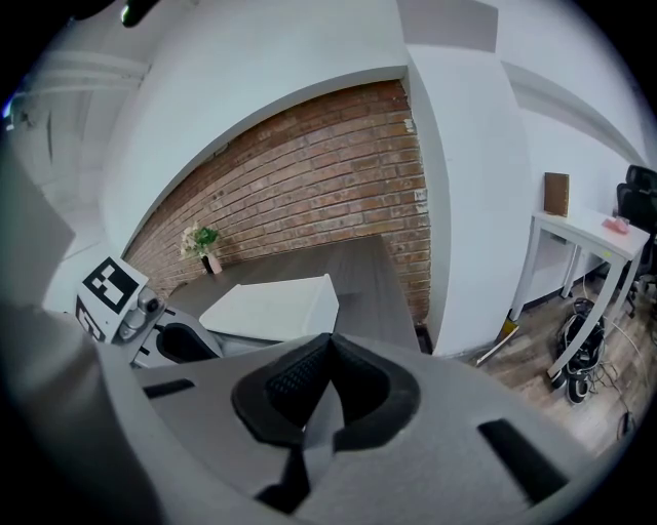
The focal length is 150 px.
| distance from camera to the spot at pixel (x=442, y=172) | 42.1 centimetres |
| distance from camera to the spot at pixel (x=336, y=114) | 53.2 centimetres |
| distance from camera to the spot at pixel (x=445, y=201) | 46.2 centimetres |
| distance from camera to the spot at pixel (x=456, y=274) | 51.2 centimetres |
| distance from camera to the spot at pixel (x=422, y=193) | 59.8 centimetres |
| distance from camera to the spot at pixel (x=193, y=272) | 114.9 centimetres |
